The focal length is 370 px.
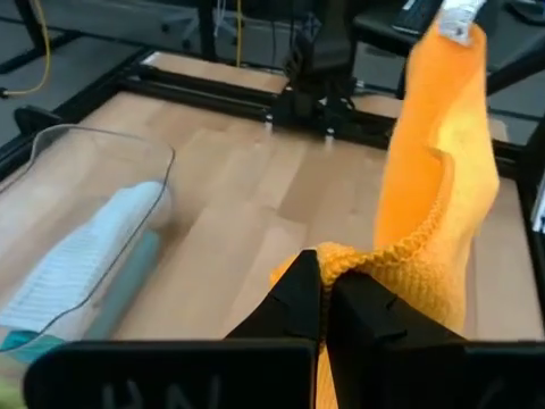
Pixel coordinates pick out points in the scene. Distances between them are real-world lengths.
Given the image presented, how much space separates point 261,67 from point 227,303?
2192 millimetres

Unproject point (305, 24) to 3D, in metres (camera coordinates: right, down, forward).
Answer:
(0.048, -0.254, 0.517)

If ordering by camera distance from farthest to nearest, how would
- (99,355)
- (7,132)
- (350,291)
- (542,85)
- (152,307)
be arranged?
(542,85) > (7,132) > (152,307) > (350,291) > (99,355)

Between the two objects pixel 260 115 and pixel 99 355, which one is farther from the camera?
pixel 260 115

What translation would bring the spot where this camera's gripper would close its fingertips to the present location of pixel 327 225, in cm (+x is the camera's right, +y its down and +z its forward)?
(5.9, 0.7, 37.4)

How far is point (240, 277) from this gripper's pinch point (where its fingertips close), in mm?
326

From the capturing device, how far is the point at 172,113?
666 mm

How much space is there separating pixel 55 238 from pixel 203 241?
183 mm

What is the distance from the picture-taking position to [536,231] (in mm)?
483

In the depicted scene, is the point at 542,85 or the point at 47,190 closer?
the point at 47,190

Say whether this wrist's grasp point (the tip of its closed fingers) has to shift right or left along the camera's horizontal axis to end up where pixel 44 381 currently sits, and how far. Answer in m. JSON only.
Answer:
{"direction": "left", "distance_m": 0.036}

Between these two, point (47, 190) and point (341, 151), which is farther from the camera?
point (341, 151)

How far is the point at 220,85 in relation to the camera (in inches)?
27.39

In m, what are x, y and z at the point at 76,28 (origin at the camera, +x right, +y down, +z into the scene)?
(-1.538, -1.380, 2.928)

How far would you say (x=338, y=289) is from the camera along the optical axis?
0.079m

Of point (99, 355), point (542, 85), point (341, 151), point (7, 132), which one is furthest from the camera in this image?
point (542, 85)

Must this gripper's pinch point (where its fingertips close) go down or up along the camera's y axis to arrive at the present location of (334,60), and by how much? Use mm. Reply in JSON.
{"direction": "up", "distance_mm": 230}

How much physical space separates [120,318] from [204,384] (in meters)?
0.393

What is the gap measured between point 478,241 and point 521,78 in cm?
21.7

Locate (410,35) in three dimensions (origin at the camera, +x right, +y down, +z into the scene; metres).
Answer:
(0.297, -0.363, 0.780)

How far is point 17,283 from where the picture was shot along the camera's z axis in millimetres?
413

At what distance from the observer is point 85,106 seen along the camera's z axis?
0.647m

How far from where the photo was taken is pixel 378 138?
23.63 inches

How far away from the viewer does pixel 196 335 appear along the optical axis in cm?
37.6

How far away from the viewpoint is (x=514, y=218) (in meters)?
0.503

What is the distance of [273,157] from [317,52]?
6.54 inches

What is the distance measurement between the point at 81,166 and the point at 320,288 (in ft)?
1.845
